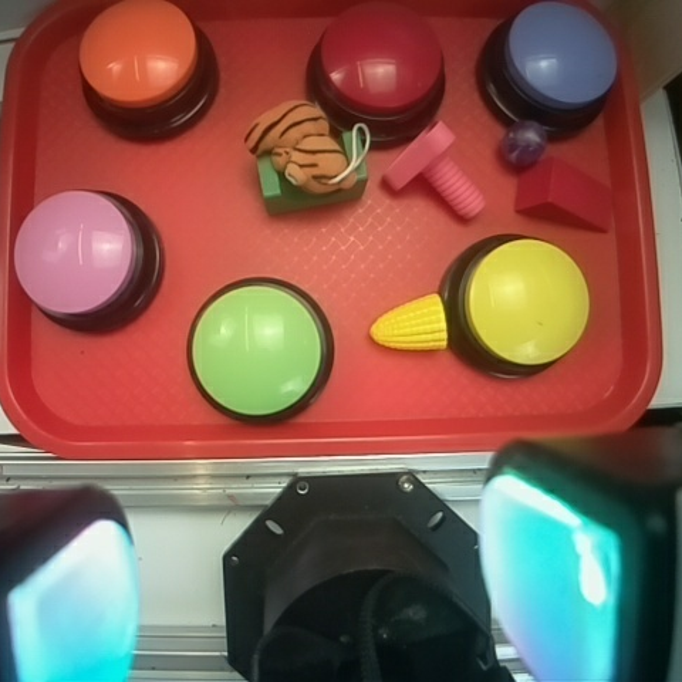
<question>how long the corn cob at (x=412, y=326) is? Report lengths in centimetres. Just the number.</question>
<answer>4.0</answer>
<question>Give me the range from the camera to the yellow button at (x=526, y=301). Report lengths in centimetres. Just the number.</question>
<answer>25.7</answer>
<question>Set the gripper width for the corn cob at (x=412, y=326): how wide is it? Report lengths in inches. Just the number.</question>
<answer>1.1</answer>
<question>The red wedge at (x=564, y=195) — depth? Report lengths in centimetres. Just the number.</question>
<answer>28.1</answer>
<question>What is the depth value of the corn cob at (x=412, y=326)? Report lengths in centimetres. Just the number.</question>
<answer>26.8</answer>
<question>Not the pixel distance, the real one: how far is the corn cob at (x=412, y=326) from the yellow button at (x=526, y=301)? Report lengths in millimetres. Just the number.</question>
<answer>64</answer>
